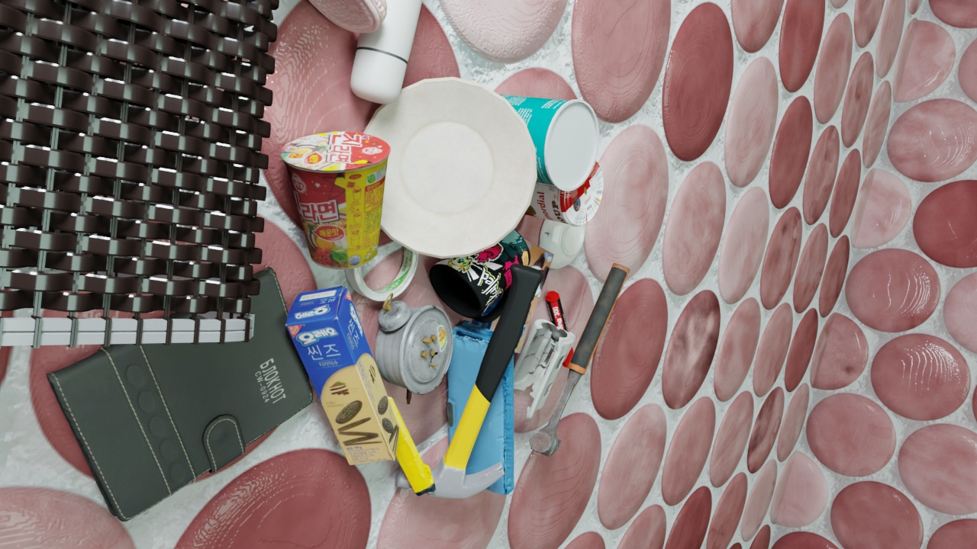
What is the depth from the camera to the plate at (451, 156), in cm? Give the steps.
Edge pixels: (450, 77), (450, 258)
Actual size across the view ≈ 19.4 cm
Apparent size = 258 - 77 = 181 px
Focal length ≈ 700 px
Distance = focal length · actual size / apparent size = 700 · 19.4 / 181 = 75.0 cm
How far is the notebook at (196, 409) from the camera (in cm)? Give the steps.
Edge pixels: (81, 450), (294, 347)
Actual size across the view ≈ 21.7 cm
Apparent size = √((294 - 81)² + (450 - 347)²) = 237 px
Distance = focal length · actual size / apparent size = 700 · 21.7 / 237 = 64.1 cm
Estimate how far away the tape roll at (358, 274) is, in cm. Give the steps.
Edge pixels: (350, 286), (418, 260)
Actual size across the view ≈ 8.1 cm
Apparent size = √((418 - 350)² + (286 - 260)²) = 73 px
Distance = focal length · actual size / apparent size = 700 · 8.1 / 73 = 77.7 cm
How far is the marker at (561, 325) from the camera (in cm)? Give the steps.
Edge pixels: (550, 290), (569, 362)
Actual size across the view ≈ 11.6 cm
Apparent size = √((569 - 550)² + (362 - 290)²) = 74 px
Distance = focal length · actual size / apparent size = 700 · 11.6 / 74 = 109.7 cm
